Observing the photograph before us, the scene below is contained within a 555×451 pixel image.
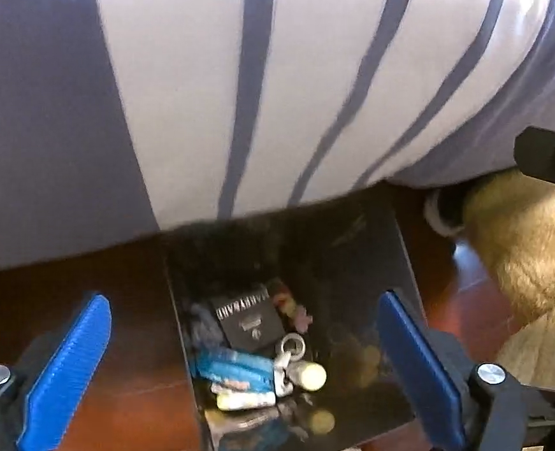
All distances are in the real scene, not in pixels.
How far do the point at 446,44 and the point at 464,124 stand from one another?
0.10 metres

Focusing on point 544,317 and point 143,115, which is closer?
point 143,115

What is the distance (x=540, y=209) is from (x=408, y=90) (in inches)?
12.84

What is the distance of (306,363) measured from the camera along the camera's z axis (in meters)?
0.47

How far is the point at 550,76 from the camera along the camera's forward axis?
186 mm

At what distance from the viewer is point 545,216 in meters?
0.38

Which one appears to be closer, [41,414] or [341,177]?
[41,414]

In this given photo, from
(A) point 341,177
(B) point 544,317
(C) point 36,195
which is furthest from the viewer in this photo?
(B) point 544,317

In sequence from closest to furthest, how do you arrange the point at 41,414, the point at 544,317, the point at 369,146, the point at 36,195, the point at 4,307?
the point at 41,414
the point at 36,195
the point at 369,146
the point at 544,317
the point at 4,307

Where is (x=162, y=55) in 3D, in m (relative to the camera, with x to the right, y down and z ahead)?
(-0.036, -0.054, 0.112)

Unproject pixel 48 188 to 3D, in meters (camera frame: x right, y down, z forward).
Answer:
(-0.106, -0.016, 0.161)

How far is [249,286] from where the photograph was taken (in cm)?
48.2

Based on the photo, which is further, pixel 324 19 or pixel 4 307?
pixel 4 307

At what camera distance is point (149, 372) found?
44.0cm

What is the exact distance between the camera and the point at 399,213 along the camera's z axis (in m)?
0.60

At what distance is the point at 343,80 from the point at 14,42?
0.410 feet

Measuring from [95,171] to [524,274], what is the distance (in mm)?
451

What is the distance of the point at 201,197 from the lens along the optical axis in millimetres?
229

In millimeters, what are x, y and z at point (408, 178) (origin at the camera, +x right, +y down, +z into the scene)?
(111, -38, 318)

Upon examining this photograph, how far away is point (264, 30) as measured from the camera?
11.7 cm

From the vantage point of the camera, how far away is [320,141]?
20.3 cm

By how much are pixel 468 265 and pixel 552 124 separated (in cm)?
38.0

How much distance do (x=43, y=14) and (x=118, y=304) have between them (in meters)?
0.43
